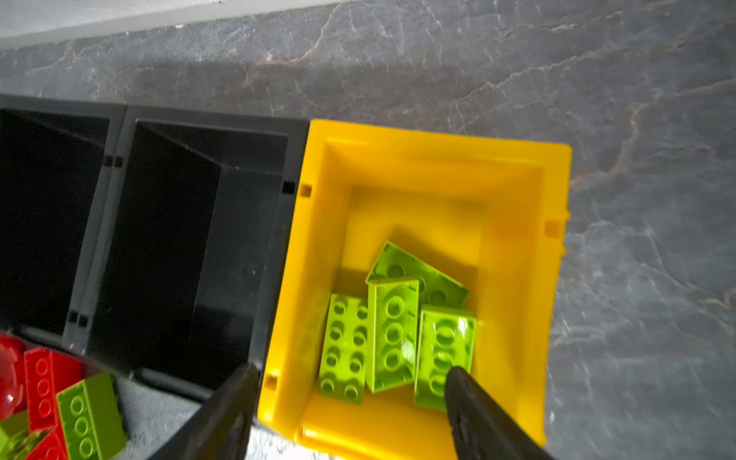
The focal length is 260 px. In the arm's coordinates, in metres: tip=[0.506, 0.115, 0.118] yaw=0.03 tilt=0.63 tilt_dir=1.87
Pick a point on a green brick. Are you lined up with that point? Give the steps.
Green brick: pixel (392, 294)
Going straight down, the gripper lands at: (370, 333)
Error right in the picture ≈ 0.014 m
Error up in the picture ≈ 0.022 m
Picture right, in the arm's axes = (cos(yaw), sin(yaw)) = (cos(0.03), sin(0.03)) = (1.000, 0.030)
Picture up, in the arm's axes = (-sin(yaw), cos(yaw)) = (-0.030, 1.000)
Move = error right × picture right + error up × picture up = 0.014 × (1.000, 0.030) + 0.022 × (-0.030, 1.000) = (0.013, 0.022) m
Target = tip + move = (0.506, 0.115) + (0.013, 0.022) = (0.519, 0.137) m
Distance to move = √(0.013² + 0.022²) = 0.026 m
Lined up (within 0.02 m)? 0.026 ≥ 0.02, so no
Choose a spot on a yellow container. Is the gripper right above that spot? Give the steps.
Yellow container: pixel (494, 176)
Going straight down, the gripper lands at: (370, 333)
Error right in the picture ≈ 0.067 m
Error up in the picture ≈ 0.080 m
Picture right, in the arm's axes = (cos(yaw), sin(yaw)) = (cos(0.03), sin(0.03)) = (1.000, 0.030)
Picture up, in the arm's axes = (-sin(yaw), cos(yaw)) = (-0.030, 1.000)
Move = error right × picture right + error up × picture up = 0.067 × (1.000, 0.030) + 0.080 × (-0.030, 1.000) = (0.065, 0.082) m
Target = tip + move = (0.506, 0.115) + (0.065, 0.082) = (0.571, 0.197) m
Distance to move = √(0.065² + 0.082²) = 0.105 m
Lined up (within 0.02 m)? 0.105 ≥ 0.02, so no
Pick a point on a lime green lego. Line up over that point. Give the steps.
Lime green lego: pixel (96, 436)
Going straight down, the gripper lands at: (370, 333)
Error right in the picture ≈ -0.229 m
Error up in the picture ≈ -0.089 m
Picture right, in the arm's axes = (cos(yaw), sin(yaw)) = (cos(0.03), sin(0.03)) = (1.000, 0.030)
Picture up, in the arm's axes = (-sin(yaw), cos(yaw)) = (-0.030, 1.000)
Move = error right × picture right + error up × picture up = -0.229 × (1.000, 0.030) + (-0.089) × (-0.030, 1.000) = (-0.226, -0.096) m
Target = tip + move = (0.506, 0.115) + (-0.226, -0.096) = (0.280, 0.019) m
Distance to move = √((-0.226)² + (-0.096)²) = 0.246 m
Lined up already (within 0.02 m)? 0.246 ≥ 0.02, so no
